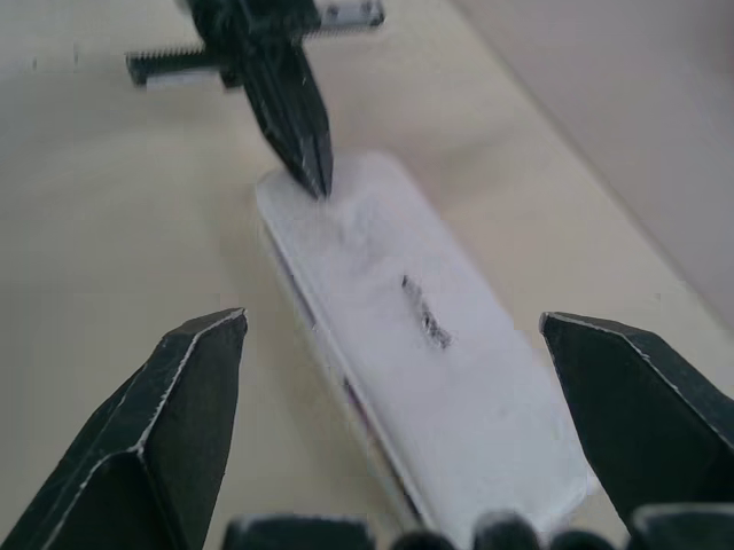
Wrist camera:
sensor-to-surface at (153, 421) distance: 6.0cm
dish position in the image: No dish in this image
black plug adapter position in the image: Not in frame
